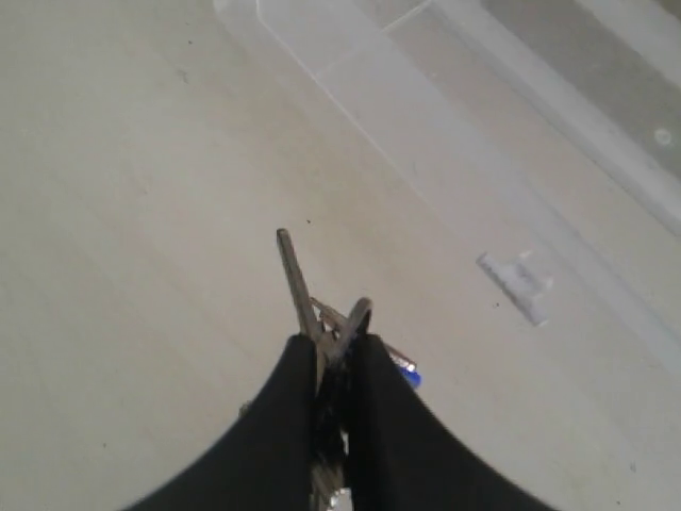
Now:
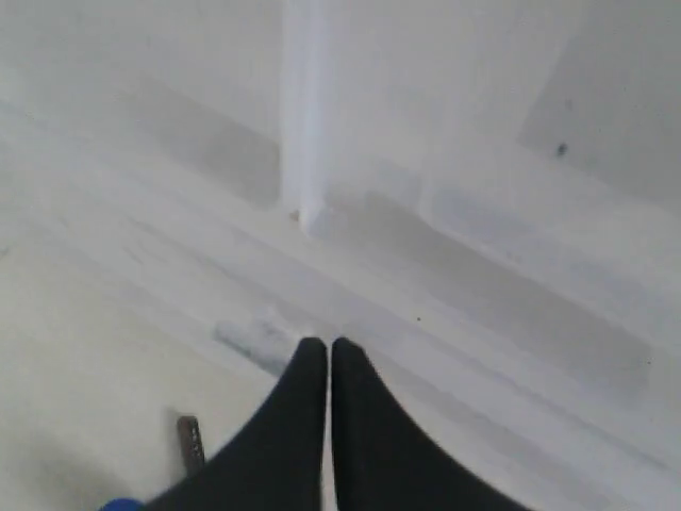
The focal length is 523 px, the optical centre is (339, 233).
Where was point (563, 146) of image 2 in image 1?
out of view
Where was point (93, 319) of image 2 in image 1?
[456, 87]
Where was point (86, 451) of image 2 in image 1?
[458, 177]
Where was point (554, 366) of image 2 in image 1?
out of view
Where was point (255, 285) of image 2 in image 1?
[576, 95]
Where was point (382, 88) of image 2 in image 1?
out of view
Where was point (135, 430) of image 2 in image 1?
[490, 173]
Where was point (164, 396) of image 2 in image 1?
[508, 156]
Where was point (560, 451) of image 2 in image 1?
out of view
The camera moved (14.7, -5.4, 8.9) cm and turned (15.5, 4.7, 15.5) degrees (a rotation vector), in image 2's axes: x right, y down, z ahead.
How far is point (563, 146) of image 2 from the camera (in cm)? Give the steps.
Match in image 1: out of view, so can't triangulate
Depth ≈ 31.6 cm
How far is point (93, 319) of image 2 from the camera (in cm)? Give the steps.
Match in image 1: (456, 87)
Lens distortion: small
Without the rotation = (456, 87) rotated by (-15.5, -4.7, -15.5) degrees = (386, 213)
Shift in x = 386 − 93 = 293 px
Pixels from centre = 386 − 339 = 47 px
Depth = (focal length × move right − pixels from centre × move ahead) / shift = (523 × 14.7 − 47 × 8.9) / 293 = (7688.1 − 418.3) / 293 = 7269.8 / 293 = 24.8 cm
